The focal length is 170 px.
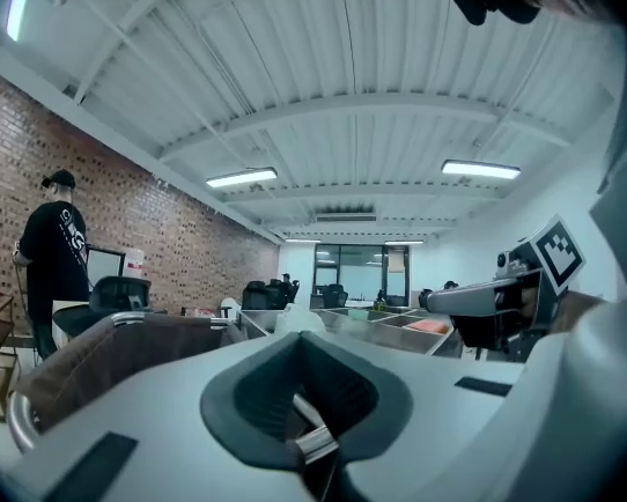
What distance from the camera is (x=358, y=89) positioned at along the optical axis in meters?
1.415

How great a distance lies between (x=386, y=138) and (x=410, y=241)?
3392 millimetres

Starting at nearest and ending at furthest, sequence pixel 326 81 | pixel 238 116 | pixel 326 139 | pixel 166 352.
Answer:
pixel 166 352 → pixel 326 81 → pixel 238 116 → pixel 326 139

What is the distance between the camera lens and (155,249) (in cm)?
229.9

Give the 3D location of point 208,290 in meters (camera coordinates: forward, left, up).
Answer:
(3.530, 2.355, -0.934)

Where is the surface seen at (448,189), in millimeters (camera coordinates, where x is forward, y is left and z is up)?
(2920, -2735, 1205)

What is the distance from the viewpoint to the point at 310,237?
498.8cm

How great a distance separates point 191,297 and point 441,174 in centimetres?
541.6

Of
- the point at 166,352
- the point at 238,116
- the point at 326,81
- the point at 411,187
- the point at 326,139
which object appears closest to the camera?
the point at 166,352

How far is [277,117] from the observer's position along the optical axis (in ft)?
5.443

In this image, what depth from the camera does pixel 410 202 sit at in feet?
12.292

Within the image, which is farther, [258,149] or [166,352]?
[258,149]

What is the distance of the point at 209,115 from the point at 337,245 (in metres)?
4.213

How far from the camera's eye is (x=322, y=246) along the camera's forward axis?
5065mm

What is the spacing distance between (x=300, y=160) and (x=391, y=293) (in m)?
4.330

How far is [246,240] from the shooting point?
16.470 feet

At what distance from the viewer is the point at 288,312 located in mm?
532

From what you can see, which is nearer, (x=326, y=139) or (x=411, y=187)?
(x=326, y=139)

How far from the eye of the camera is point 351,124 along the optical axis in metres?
1.952

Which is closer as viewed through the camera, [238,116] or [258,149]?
[238,116]

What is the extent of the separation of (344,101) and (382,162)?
55.82 inches

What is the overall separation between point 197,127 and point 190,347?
2984 mm

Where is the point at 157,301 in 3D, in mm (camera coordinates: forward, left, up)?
(2315, 2649, -912)
